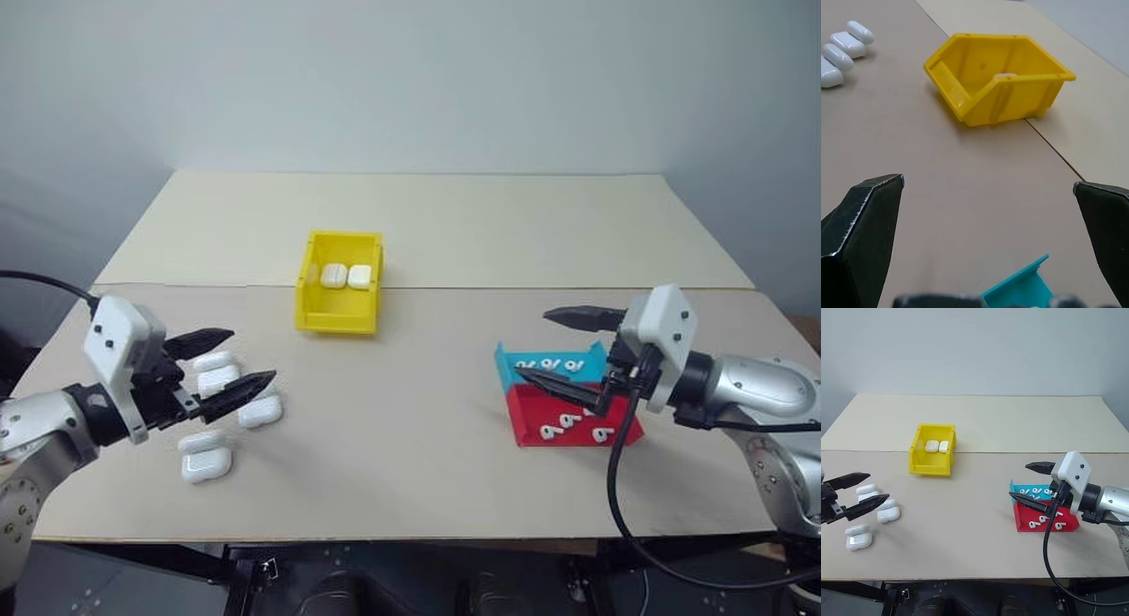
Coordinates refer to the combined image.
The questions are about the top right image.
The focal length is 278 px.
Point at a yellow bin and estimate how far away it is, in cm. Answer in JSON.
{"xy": [996, 84], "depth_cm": 30.1}
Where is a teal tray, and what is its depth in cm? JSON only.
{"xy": [1021, 290], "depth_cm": 21.3}
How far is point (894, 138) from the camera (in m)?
0.297
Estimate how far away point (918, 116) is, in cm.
33.3
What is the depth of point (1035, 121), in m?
0.393
